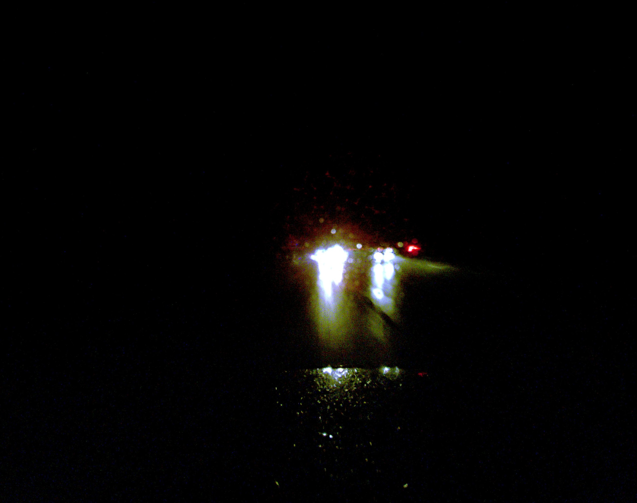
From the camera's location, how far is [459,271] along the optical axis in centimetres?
1521

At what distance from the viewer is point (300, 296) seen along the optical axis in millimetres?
8160

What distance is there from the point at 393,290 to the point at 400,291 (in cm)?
38

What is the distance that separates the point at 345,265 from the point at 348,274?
823cm

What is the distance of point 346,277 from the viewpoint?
1329 cm

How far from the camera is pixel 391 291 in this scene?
339 inches

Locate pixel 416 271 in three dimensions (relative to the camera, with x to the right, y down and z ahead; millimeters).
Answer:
(6819, 1237, 15692)

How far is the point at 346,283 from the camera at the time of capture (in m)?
11.2

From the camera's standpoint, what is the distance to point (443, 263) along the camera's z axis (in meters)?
18.5

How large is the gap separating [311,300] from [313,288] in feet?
6.95

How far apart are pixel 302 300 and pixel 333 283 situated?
12.6 ft

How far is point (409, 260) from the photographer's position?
24774mm

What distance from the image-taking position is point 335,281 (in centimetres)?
1145

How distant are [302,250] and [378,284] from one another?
56173 millimetres

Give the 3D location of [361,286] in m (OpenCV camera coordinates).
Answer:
(1.81, 1.43, 9.75)

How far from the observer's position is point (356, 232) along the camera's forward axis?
9.19 ft

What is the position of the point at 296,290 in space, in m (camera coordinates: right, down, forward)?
(-0.98, 1.53, 9.44)
